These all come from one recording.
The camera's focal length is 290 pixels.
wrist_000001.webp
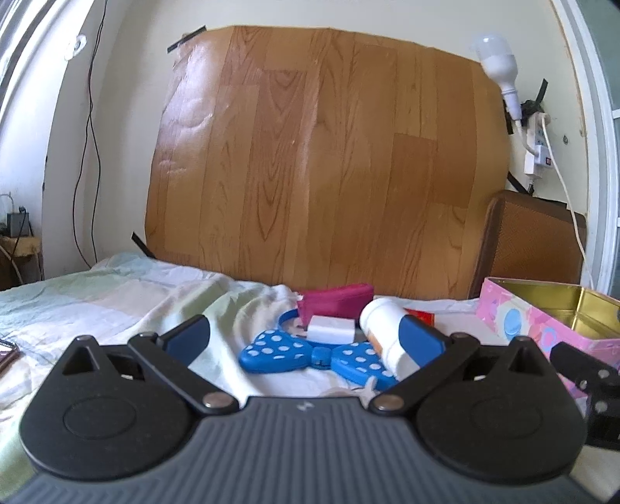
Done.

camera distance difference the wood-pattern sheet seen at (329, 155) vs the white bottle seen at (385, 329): 25.8 cm.
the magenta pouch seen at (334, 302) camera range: 37.1 cm.
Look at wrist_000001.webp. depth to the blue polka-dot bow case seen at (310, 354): 28.0 cm.
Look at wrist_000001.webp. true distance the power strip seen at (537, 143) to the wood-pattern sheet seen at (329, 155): 47.0 cm.
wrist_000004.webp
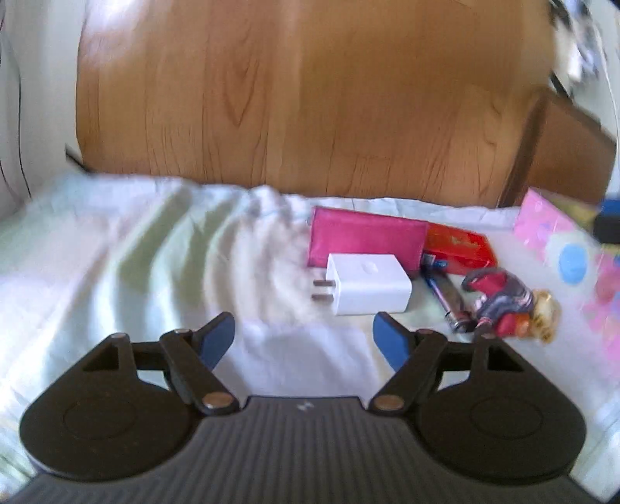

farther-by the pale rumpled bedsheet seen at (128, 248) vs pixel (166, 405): 16.9 cm.
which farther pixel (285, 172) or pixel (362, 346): Pixel (285, 172).
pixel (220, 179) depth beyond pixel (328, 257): 16.0 cm.
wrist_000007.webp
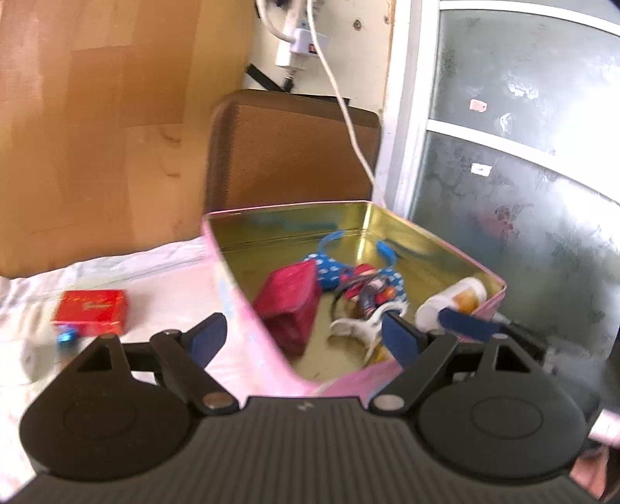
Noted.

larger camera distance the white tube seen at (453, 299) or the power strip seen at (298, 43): The power strip.
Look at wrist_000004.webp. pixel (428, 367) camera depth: 7.4 cm.
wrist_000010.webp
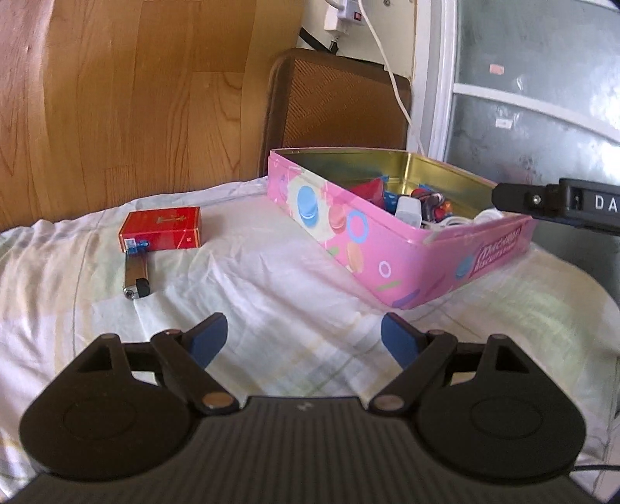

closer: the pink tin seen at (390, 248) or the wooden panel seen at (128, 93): The pink tin.
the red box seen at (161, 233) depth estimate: 27.2 cm.
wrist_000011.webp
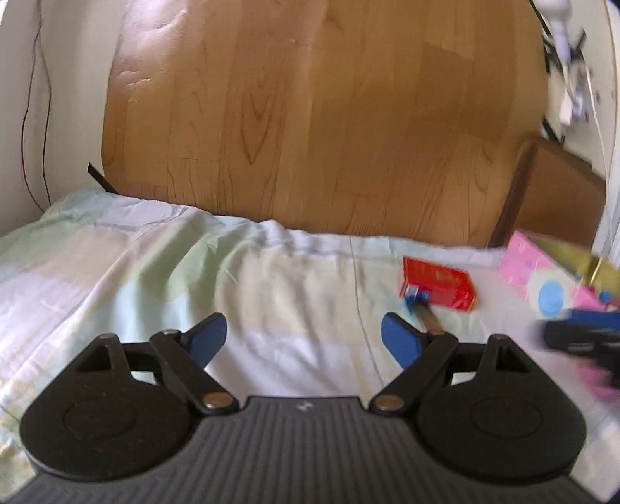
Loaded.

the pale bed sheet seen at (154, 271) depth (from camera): 24.6 cm.
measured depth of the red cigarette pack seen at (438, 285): 28.5 cm.
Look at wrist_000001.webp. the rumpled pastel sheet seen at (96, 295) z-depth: 37.9 cm.
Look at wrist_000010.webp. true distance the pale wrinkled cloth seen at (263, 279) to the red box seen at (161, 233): 12.3 cm.
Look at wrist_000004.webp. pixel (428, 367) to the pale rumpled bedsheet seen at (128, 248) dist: 24.4 cm.
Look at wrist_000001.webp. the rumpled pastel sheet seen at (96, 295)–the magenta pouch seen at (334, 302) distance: 37.5 cm.
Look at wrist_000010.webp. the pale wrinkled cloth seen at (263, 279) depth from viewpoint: 24.4 cm.
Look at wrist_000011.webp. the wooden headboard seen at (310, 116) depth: 37.7 cm.
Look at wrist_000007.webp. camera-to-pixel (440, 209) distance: 53.7 cm.
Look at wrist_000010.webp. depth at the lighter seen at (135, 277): 21.7 cm.
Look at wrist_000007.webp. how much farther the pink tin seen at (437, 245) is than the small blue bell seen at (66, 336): 18.0 cm.
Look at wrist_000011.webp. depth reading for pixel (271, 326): 22.7 cm.
